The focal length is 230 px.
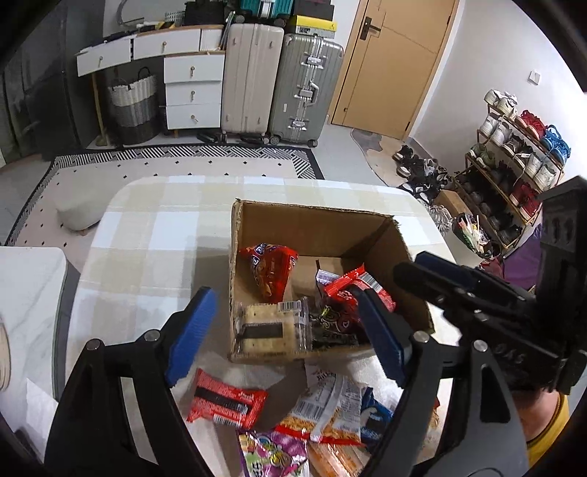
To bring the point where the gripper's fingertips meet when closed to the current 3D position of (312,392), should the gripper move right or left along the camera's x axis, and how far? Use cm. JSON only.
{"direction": "right", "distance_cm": 2.5}

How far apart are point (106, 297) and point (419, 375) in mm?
334

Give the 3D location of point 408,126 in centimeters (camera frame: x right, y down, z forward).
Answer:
(132.5, -116.7, 200.6)

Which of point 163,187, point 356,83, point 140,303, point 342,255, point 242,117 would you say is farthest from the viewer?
point 356,83

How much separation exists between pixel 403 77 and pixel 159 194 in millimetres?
2274

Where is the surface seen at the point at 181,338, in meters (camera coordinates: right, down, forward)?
(-0.040, 0.041, 0.073)

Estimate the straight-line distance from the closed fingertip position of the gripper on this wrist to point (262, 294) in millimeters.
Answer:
138

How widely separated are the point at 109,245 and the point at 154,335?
30.0 cm

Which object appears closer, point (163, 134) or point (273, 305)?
point (273, 305)

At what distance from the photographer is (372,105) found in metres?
1.787

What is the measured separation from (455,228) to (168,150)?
161.4cm

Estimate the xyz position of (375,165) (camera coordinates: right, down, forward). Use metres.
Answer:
(0.665, -0.509, 1.557)

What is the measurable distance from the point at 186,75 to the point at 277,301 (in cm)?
127.9

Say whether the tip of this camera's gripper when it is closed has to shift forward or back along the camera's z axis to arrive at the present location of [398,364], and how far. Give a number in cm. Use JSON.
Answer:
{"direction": "back", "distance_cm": 6.5}

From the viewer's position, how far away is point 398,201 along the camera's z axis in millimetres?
479

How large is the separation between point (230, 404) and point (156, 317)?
0.137 metres

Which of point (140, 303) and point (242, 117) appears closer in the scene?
point (140, 303)

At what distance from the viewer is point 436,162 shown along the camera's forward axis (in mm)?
1704

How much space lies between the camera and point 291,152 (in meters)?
1.397

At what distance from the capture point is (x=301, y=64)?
1.008 meters

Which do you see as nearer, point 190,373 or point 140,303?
point 190,373

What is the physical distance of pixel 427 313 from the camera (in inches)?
7.76

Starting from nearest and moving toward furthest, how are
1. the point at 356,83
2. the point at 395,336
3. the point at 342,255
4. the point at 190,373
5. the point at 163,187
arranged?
the point at 395,336, the point at 190,373, the point at 342,255, the point at 163,187, the point at 356,83

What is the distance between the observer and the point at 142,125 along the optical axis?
3.578 feet

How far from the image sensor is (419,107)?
182.0 cm

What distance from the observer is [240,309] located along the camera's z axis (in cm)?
24.5

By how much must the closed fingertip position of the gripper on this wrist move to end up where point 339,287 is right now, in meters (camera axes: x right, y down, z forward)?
(0.056, 0.022, 0.099)
